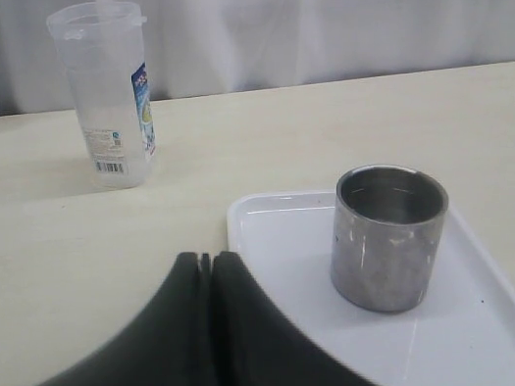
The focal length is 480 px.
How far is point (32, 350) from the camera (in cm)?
33.7
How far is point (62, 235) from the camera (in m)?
0.443
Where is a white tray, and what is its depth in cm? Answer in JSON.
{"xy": [452, 361], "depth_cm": 30.5}
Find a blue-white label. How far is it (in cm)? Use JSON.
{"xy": [142, 104], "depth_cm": 46.5}
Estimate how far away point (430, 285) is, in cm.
35.7
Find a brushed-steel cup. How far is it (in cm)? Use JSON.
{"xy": [388, 237], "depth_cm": 30.4}
